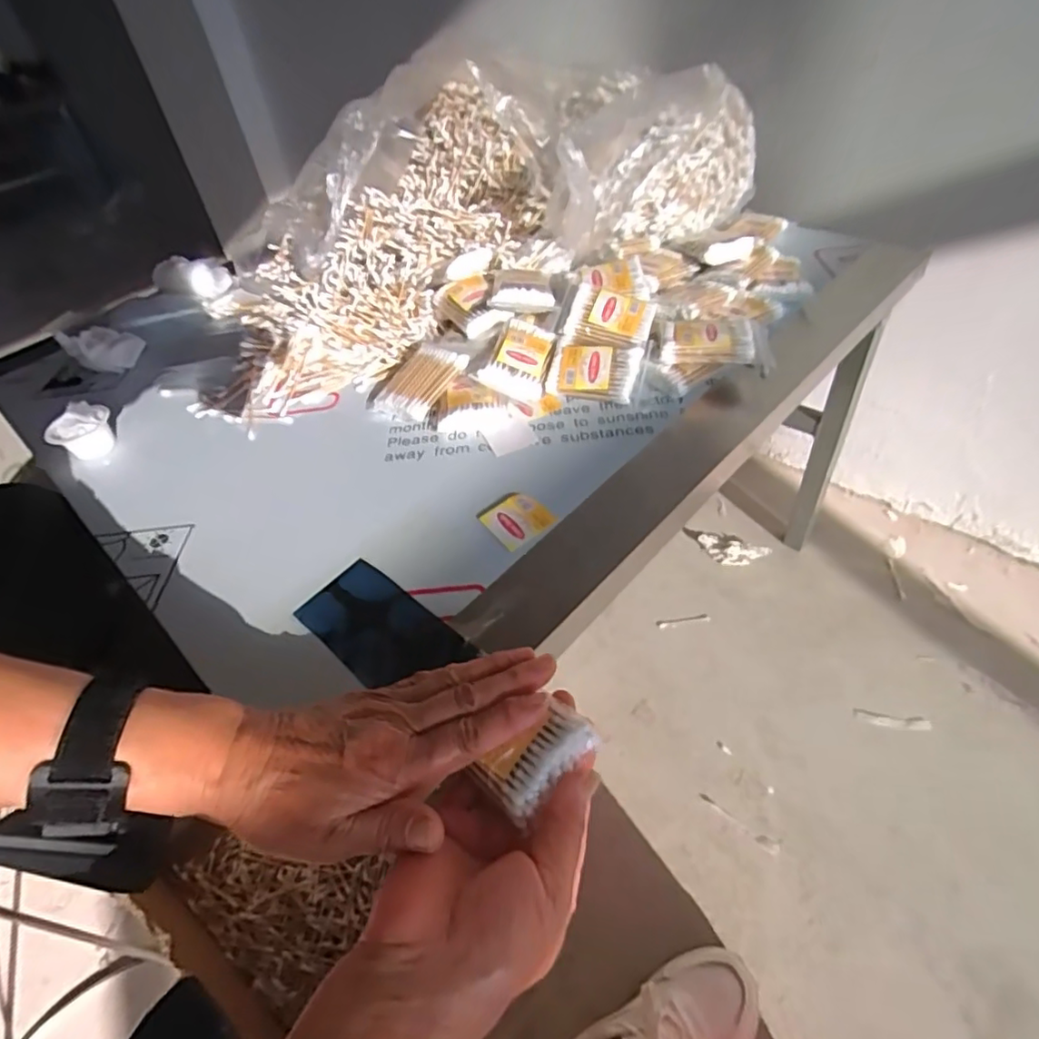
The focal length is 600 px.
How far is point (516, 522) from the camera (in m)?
0.431
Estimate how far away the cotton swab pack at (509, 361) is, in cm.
52.6
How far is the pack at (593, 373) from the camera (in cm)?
51.9
